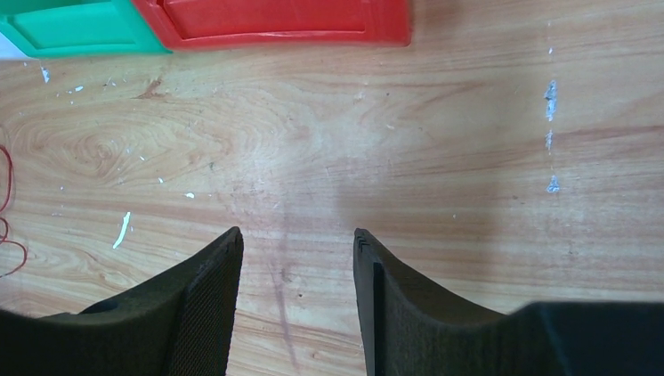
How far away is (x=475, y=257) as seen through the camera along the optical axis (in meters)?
0.166

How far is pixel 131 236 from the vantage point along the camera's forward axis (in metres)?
0.256

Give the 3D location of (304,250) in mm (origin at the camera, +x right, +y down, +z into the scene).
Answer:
(-14, 33, 200)

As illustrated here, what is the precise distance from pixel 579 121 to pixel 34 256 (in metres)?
0.391

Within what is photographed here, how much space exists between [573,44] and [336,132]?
0.100m

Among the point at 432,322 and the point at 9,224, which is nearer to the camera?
the point at 432,322

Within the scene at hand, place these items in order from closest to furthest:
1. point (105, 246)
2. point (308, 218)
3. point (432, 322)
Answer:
point (432, 322) → point (308, 218) → point (105, 246)

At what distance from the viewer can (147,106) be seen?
0.779 ft

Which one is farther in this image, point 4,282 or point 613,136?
point 4,282

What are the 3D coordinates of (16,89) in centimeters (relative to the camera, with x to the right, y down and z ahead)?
(-25.7, -8.0, 29.6)

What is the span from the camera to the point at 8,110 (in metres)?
0.304

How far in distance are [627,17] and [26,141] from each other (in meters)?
0.388

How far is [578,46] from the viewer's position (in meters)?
0.144

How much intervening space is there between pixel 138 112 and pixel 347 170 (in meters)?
0.149

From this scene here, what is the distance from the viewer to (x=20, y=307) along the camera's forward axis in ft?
1.073

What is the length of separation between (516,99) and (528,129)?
0.042 feet

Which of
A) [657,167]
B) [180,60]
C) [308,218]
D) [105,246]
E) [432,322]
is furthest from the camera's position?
[105,246]

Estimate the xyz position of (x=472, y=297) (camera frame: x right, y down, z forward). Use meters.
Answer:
(0.061, 0.047, 0.168)

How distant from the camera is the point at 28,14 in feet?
0.673

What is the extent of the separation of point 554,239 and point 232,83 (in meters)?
0.171

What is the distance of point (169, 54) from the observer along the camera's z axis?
0.226 metres

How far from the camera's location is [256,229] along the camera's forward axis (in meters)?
0.212

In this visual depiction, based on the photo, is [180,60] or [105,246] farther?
[105,246]
